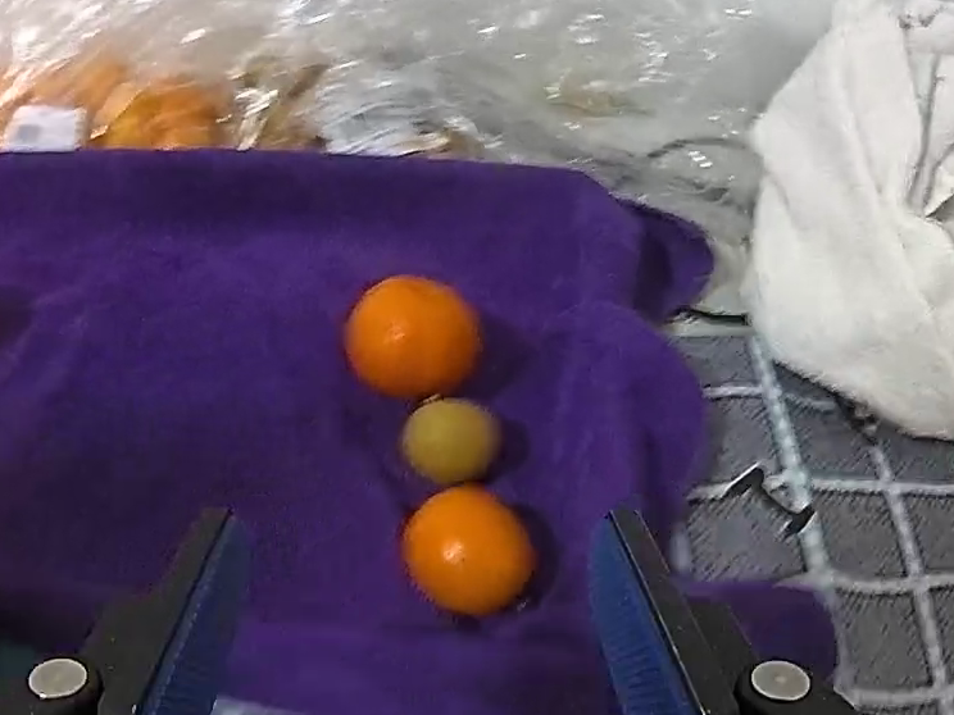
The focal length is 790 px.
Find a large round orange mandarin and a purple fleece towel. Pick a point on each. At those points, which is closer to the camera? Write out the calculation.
Large round orange mandarin: pixel (413, 336), depth ≈ 24.7 cm
Purple fleece towel: pixel (157, 364), depth ≈ 28.2 cm
Depths: 24.7 < 28.2
Closer to the camera: large round orange mandarin
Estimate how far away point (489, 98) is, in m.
0.35
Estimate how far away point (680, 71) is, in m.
0.37
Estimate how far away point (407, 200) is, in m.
0.32
